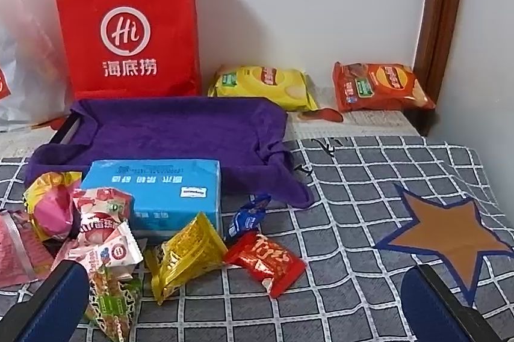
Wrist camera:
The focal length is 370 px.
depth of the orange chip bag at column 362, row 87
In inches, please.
26 in
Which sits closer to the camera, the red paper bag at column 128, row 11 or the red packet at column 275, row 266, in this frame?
The red packet
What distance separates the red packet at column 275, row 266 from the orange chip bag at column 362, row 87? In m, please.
0.44 m
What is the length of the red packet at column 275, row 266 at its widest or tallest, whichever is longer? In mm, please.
69 mm
